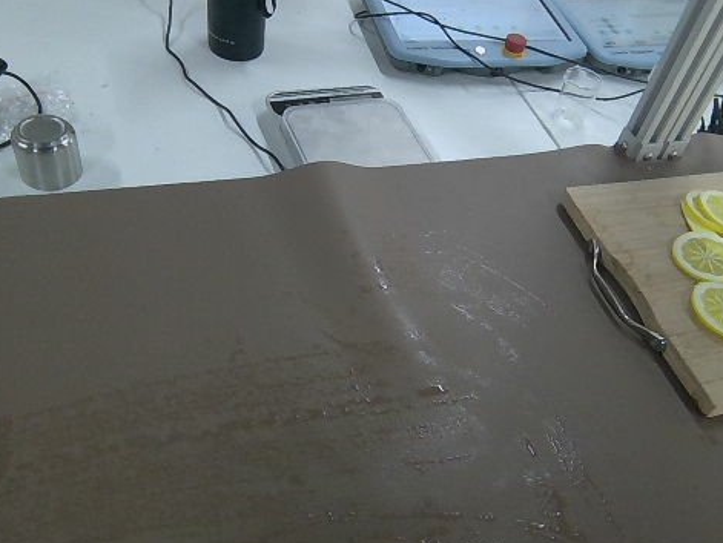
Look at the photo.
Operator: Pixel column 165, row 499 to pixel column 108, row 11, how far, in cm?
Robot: 73.5 cm.
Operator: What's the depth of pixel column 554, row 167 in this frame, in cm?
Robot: 68.8 cm.
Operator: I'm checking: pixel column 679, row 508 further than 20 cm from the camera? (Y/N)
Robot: Y.
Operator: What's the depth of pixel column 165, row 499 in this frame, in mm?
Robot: 423 mm.
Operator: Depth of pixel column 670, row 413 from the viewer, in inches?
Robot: 20.2 in.
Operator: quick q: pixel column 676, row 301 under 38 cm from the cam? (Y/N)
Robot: N.
